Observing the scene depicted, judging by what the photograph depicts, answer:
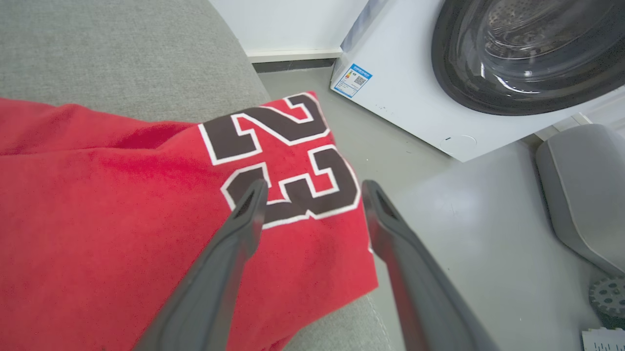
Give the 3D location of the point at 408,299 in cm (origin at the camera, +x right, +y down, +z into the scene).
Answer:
(2.6, 3.3, 6.3)

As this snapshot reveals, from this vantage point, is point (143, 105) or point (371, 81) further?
point (371, 81)

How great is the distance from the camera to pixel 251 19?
1.638 feet

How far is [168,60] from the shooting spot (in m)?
0.182

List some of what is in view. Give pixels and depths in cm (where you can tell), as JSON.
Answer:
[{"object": "grey floor", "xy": [464, 210]}, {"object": "white washing machine", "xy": [415, 98]}, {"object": "garment", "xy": [122, 220], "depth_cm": 12.3}]

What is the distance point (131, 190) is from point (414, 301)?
14.4 centimetres

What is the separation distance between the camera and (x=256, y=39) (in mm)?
555

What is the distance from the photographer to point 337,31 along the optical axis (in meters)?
0.654

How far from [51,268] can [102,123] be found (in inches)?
3.10

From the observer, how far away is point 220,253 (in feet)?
0.233

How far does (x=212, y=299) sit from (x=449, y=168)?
0.933 m

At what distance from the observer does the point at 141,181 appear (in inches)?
5.15

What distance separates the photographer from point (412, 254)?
2.77 inches

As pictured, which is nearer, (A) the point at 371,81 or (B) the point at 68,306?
(B) the point at 68,306

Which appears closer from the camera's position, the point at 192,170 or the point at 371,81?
the point at 192,170

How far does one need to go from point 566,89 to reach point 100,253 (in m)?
0.807

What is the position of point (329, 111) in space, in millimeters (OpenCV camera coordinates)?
(56, -200, 770)

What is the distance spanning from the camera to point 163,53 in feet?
0.599
